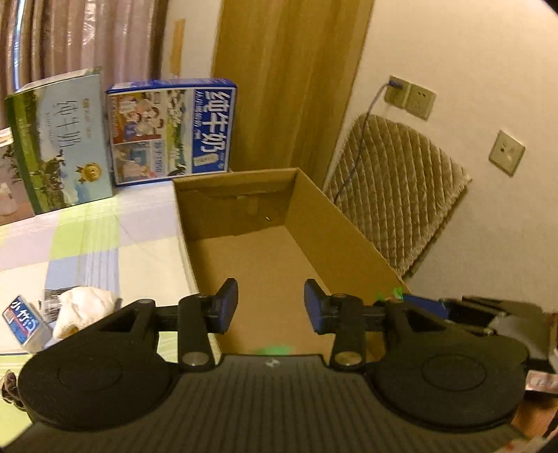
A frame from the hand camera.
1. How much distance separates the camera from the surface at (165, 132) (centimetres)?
Approximately 50.5 centimetres.
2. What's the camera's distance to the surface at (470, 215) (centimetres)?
Approximately 56.5 centimetres.
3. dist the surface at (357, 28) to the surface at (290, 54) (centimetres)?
Approximately 28.5 centimetres.
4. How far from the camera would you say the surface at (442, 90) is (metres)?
Approximately 0.541 metres.
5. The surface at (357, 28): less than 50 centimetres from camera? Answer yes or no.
No.
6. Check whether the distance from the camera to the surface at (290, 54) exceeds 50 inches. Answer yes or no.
No.
